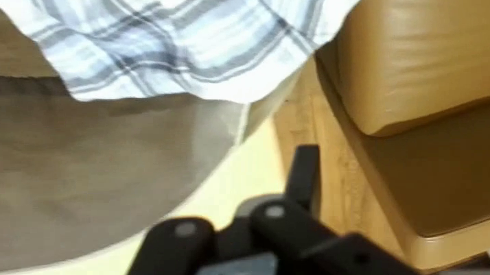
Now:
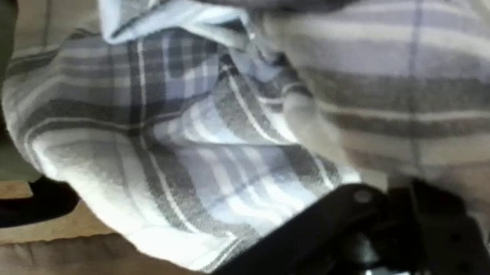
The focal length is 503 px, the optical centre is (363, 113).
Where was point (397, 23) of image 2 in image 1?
out of view
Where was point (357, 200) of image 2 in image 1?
on the gripper
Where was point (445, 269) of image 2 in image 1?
on the gripper
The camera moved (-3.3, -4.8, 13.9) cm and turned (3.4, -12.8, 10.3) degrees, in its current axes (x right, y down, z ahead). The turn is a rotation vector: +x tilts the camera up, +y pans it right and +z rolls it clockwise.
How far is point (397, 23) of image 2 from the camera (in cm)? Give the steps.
Match in image 1: out of view, so can't triangulate
Depth by eye ≈ 14.0 cm
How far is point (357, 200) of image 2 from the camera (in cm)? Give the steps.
Match in image 1: it moves with the camera, so can't triangulate
Depth by eye ≈ 11.8 cm
